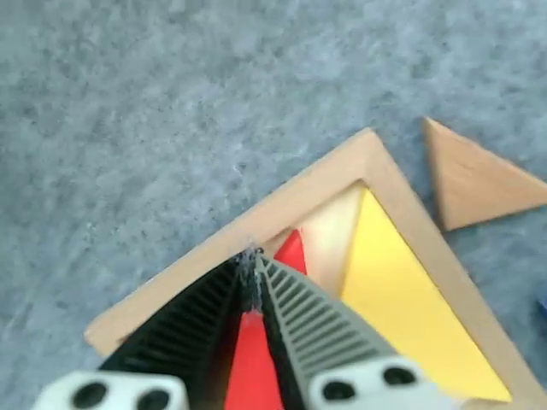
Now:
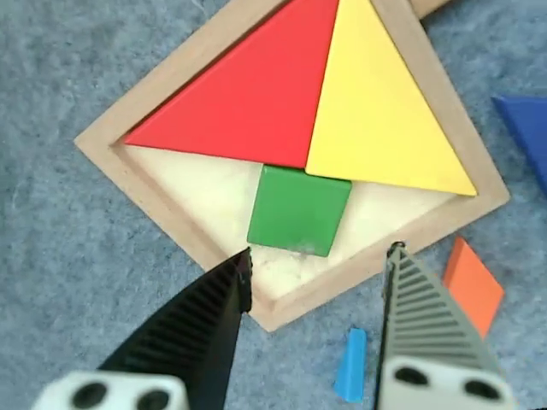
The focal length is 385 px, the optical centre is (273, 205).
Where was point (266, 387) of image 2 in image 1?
out of view
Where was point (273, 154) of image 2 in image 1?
hidden
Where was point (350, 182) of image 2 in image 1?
hidden
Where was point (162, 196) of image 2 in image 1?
hidden
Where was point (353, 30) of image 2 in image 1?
[395, 226]
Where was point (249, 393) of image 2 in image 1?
out of view
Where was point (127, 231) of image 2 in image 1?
hidden
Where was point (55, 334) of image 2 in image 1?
out of view
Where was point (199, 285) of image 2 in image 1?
on the gripper
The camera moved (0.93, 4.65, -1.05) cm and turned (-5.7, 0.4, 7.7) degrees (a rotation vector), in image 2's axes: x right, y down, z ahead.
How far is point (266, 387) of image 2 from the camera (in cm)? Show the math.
Match in image 1: out of view, so can't triangulate
Depth ≈ 21.7 cm
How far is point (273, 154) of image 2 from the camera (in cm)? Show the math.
Match in image 1: hidden, so can't triangulate
Depth ≈ 14.4 cm
